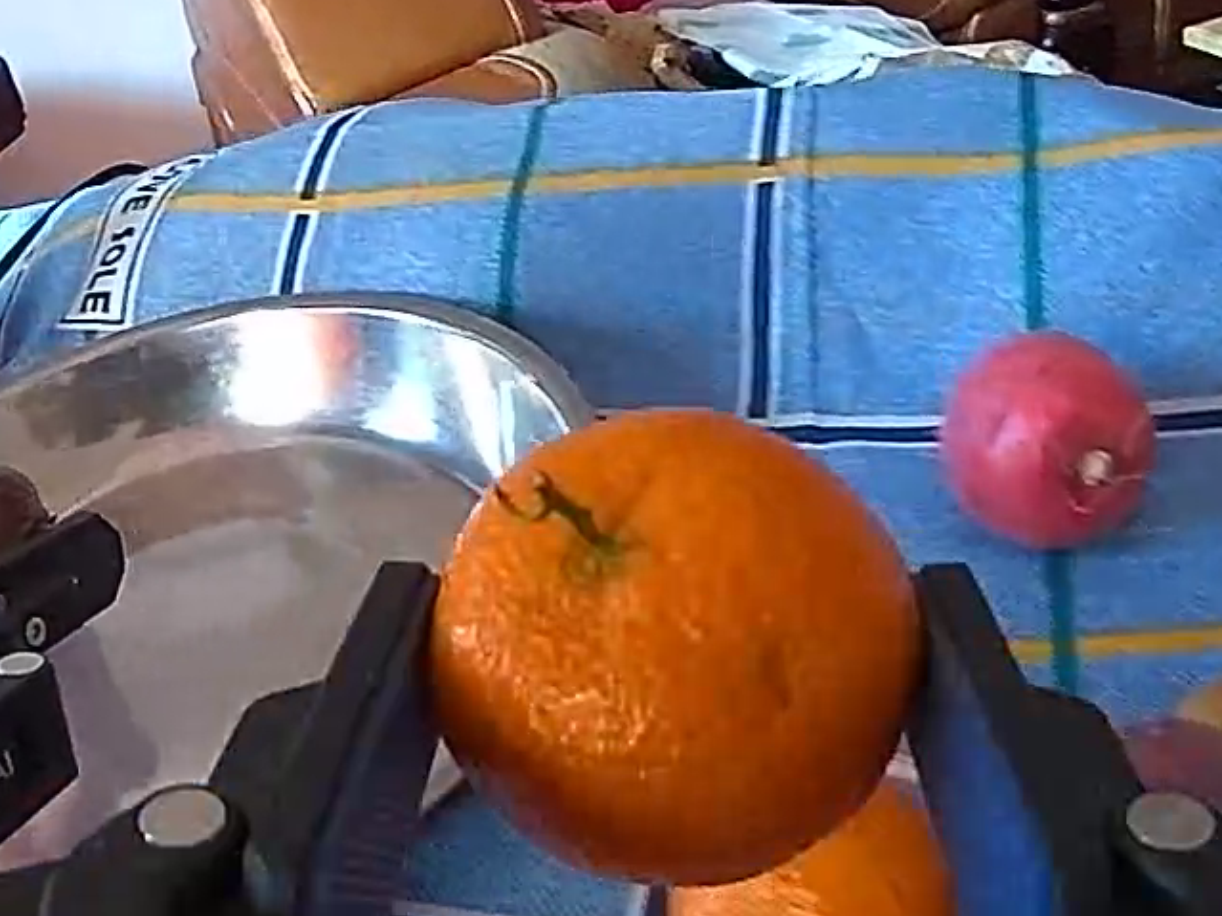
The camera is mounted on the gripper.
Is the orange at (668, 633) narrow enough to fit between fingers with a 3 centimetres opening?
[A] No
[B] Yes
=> A
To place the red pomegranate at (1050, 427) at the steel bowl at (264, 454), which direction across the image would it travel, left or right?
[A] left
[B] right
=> A
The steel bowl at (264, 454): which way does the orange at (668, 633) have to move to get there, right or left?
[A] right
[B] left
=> B
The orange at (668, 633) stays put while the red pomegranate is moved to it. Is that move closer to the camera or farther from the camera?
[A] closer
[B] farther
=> A
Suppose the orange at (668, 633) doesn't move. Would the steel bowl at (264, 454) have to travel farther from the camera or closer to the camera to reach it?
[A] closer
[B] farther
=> A
